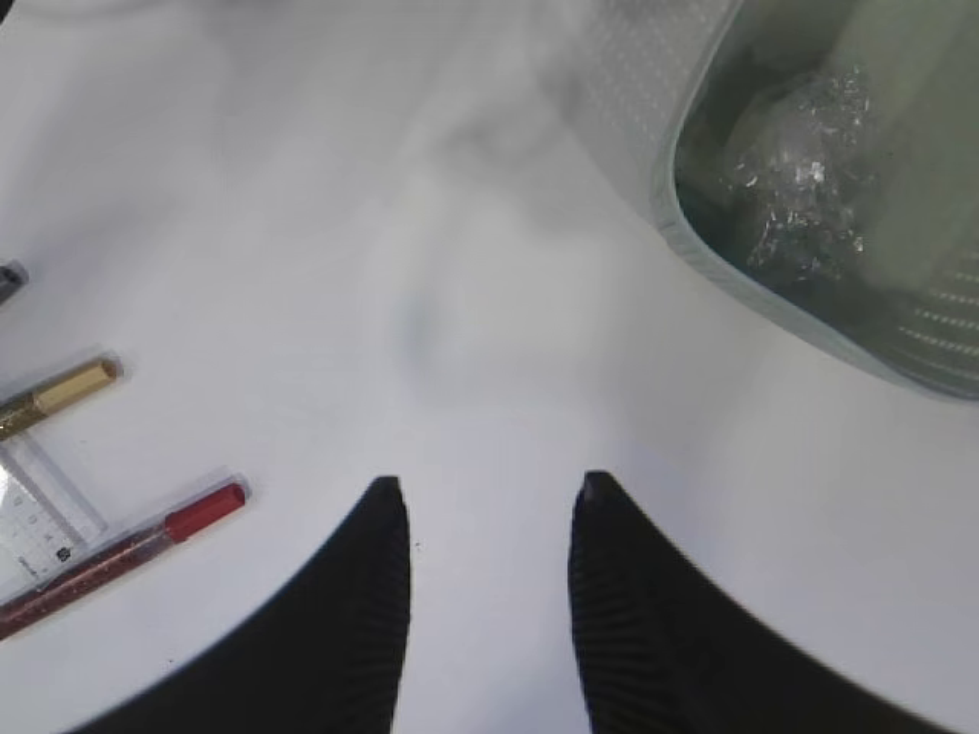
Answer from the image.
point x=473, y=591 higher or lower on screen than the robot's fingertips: lower
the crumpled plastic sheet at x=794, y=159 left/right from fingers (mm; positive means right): 125
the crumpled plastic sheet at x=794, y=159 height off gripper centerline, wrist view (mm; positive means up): 14
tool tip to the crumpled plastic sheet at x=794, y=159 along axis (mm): 196
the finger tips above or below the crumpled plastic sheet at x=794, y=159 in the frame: below
